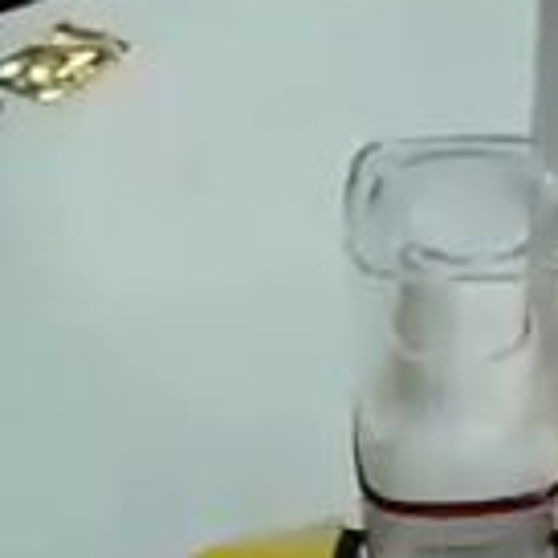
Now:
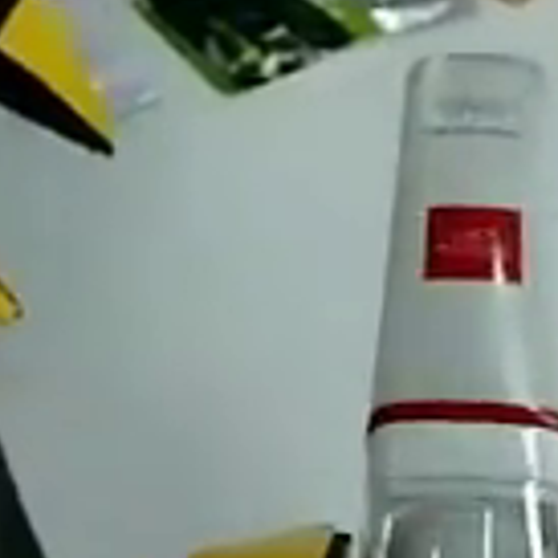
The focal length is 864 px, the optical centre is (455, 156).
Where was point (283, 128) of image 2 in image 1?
out of view
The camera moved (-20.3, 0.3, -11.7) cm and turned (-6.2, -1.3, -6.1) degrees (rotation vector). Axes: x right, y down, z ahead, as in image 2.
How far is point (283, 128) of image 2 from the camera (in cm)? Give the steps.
In image 1: out of view, so can't triangulate
Depth by eye ≈ 36.6 cm
